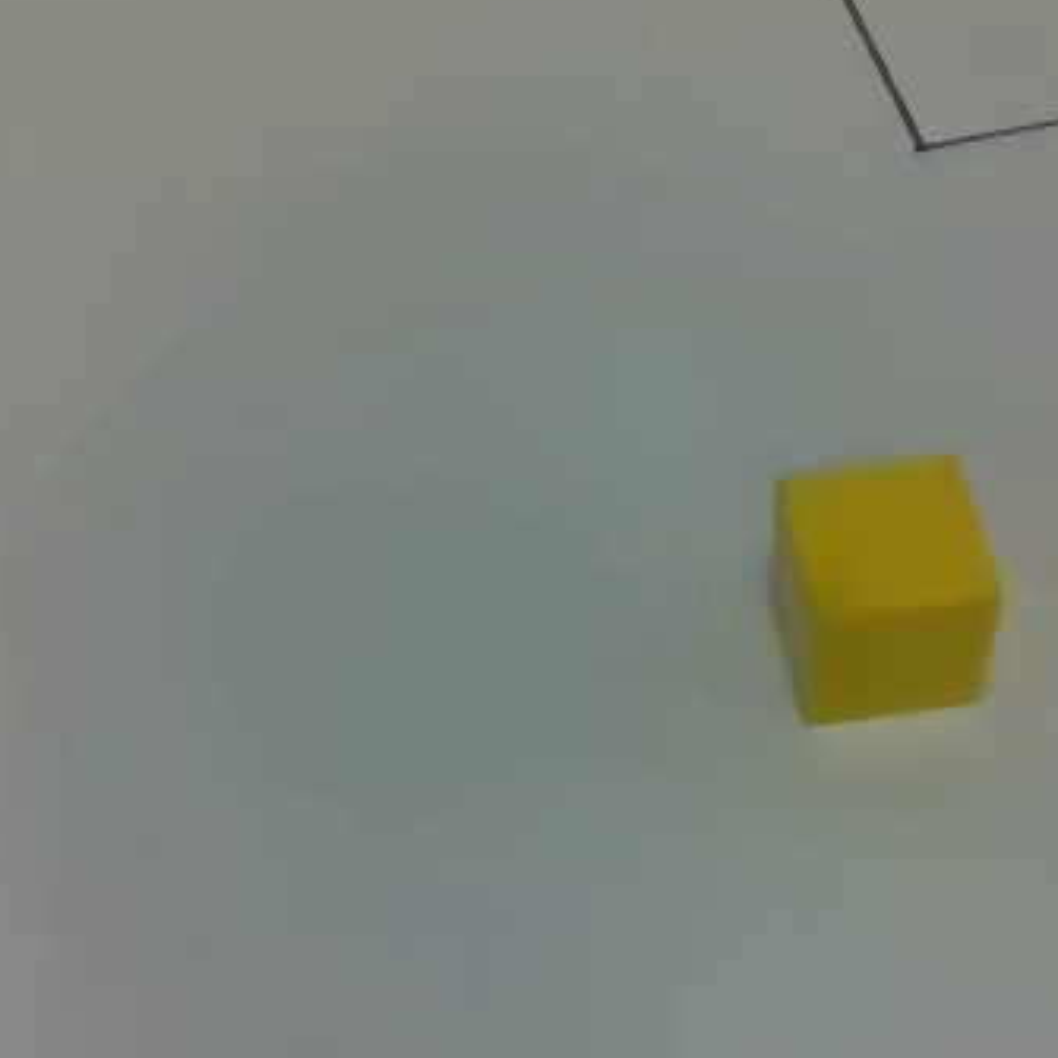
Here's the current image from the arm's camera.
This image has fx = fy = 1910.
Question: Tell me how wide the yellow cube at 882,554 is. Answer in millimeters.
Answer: 48 millimeters

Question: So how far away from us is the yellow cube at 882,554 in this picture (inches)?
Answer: 15.7 inches

